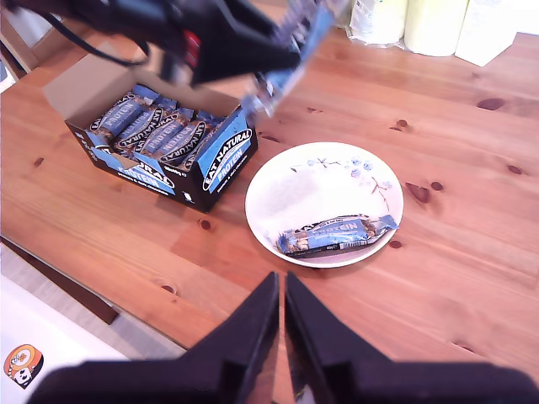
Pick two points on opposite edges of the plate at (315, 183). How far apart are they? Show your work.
Real size ≈ 19.2 cm
Edges: (246, 204), (402, 204)
Apparent size = 402 − 246 = 156 px
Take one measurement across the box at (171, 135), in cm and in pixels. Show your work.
Real size ≈ 29.7 cm
Edges: (48, 84), (243, 165)
Apparent size = √((243 − 48)² + (165 − 84)²) = 211 px
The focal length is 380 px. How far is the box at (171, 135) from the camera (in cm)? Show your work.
Distance from the camera = focal length × real size / apparent size = 380 × 29.7 / 211 = 53.5 cm
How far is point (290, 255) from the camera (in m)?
0.438
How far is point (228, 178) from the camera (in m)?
0.545
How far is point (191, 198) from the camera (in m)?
0.510
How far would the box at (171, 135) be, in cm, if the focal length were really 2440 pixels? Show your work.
Distance from the camera = focal length × real size / apparent size = 2440 × 29.7 / 211 = 343.5 cm
